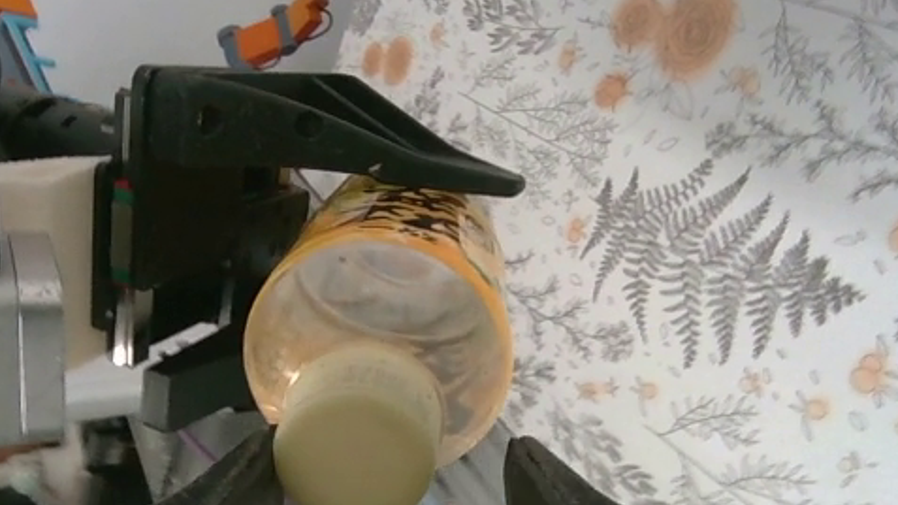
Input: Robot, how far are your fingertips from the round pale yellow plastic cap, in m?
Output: 0.02 meters
